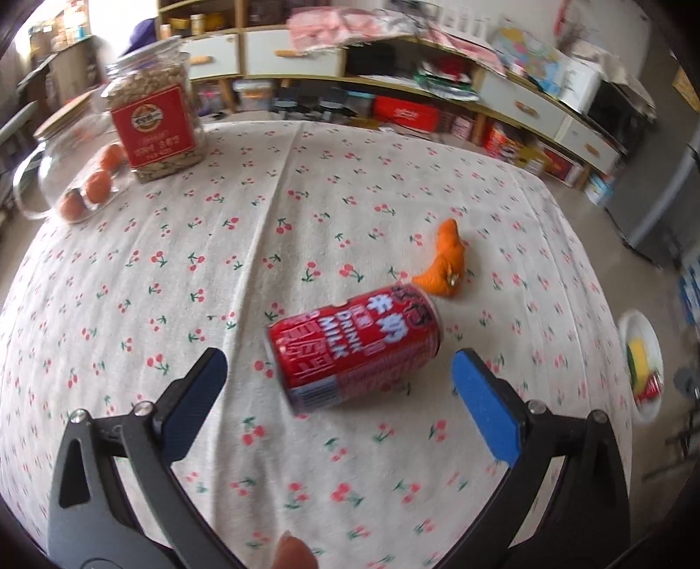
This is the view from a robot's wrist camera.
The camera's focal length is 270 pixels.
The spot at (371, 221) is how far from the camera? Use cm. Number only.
22.2
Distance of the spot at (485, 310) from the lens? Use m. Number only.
0.186
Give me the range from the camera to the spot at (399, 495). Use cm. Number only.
11.4
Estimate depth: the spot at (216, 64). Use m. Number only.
0.730
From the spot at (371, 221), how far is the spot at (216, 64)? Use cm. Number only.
105.9
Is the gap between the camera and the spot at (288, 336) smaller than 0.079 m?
no
